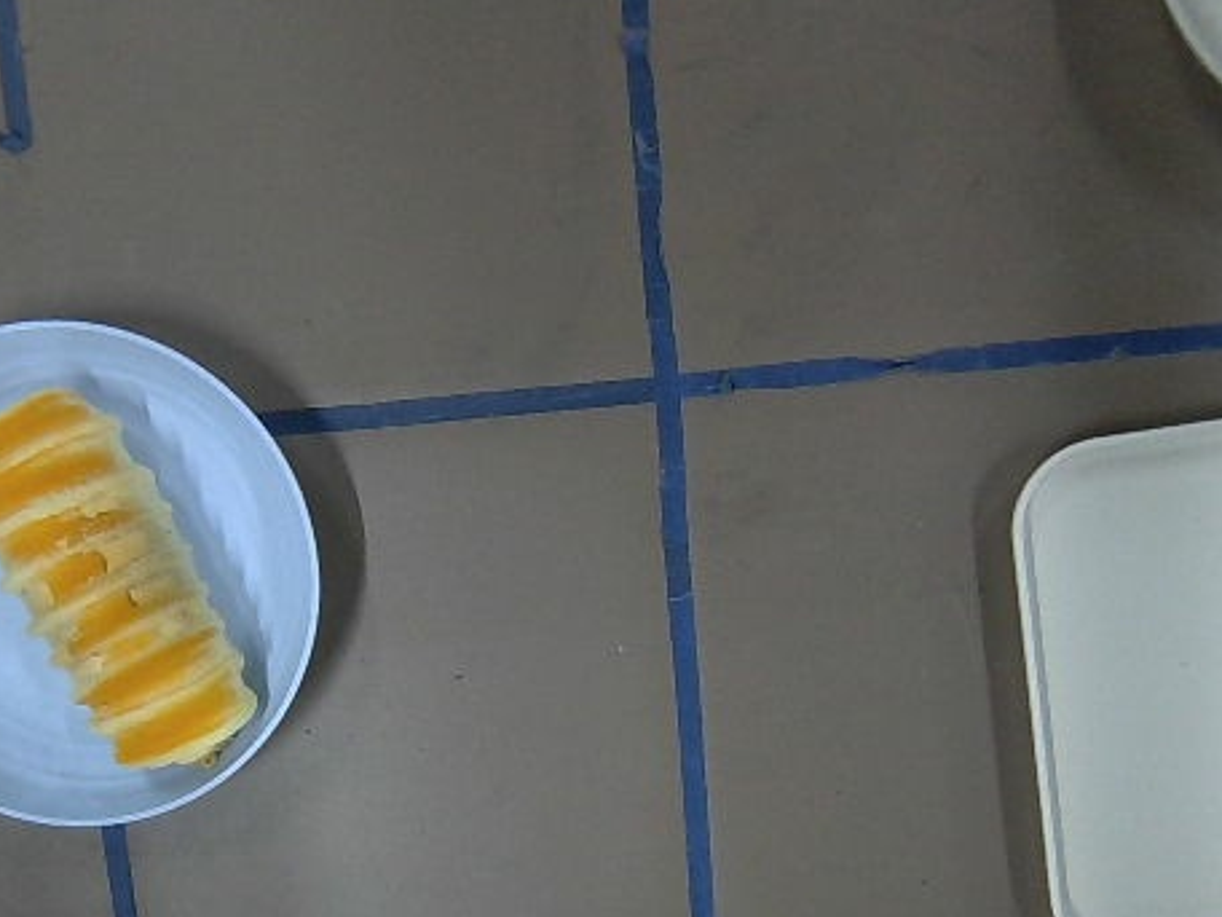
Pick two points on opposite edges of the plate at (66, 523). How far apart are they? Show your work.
Physical size: about 20.0 cm
Edges: (66, 323), (66, 824)
Apparent size = 824 - 323 = 501 px
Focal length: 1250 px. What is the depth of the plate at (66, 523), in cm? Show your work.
Depth = focal length * physical size / apparent size = 1250 * 20.0 / 501 = 49.9 cm
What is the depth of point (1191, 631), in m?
0.50
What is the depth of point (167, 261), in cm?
49.6
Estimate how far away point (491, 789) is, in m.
0.52
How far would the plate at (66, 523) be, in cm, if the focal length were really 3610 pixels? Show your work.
Depth = focal length * physical size / apparent size = 3610 * 20.0 / 501 = 144.1 cm
